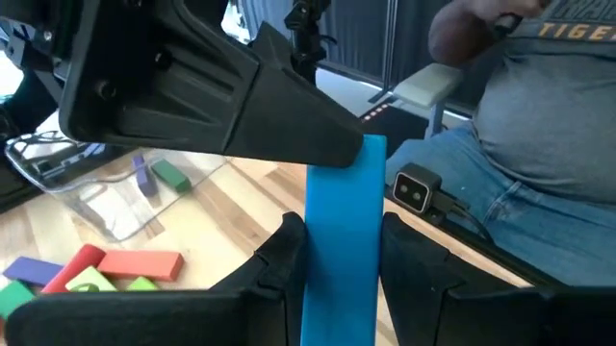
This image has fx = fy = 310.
> The blue block seen at (345, 191) vs the red block seen at (125, 264), which is nearer the lens?
the blue block
> What would a ruler say the red block seen at (125, 264) is, lengthwise? No need to be exact.
0.09 meters
> Give me the width of the red block seen at (125, 264), please. No need to be exact.
0.03 meters
> Next, the distance between the blue block seen at (345, 191) and the red block seen at (125, 264). No need to be exact.
0.35 meters
